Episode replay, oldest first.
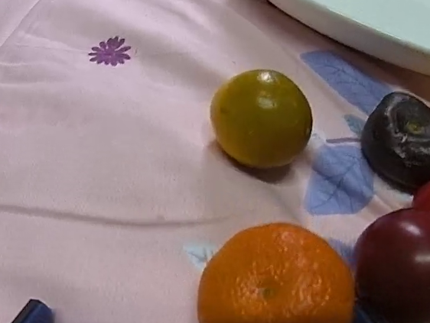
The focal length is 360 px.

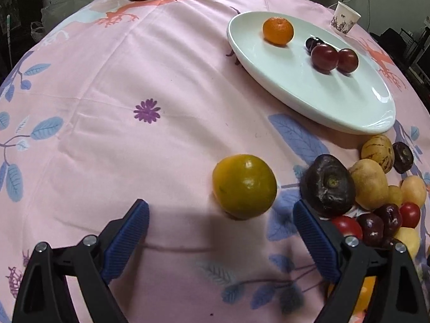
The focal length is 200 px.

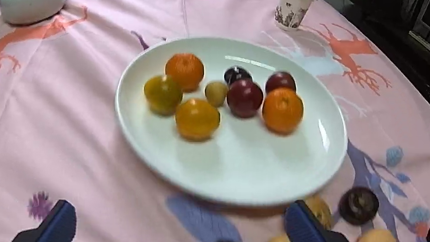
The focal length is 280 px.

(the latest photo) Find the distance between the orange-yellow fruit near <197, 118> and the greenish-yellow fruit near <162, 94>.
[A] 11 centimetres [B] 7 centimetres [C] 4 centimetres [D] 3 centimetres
[C] 4 centimetres
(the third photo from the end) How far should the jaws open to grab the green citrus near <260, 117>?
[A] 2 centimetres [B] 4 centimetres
[B] 4 centimetres
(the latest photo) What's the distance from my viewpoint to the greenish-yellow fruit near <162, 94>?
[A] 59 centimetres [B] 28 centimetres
[B] 28 centimetres
